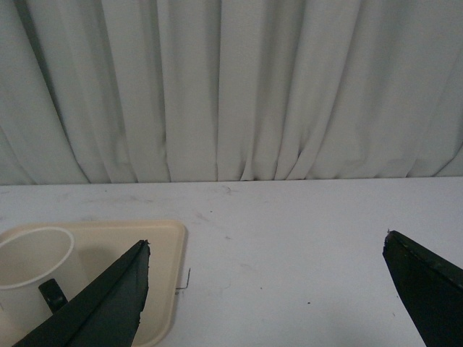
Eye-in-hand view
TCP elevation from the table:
26.6cm
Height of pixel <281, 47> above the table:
27.4cm
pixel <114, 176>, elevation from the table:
2.5cm
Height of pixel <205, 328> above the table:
0.0cm
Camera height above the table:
33.7cm
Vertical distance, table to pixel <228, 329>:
0.0cm
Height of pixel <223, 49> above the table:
27.5cm
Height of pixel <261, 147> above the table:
9.3cm
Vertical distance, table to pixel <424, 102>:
18.4cm
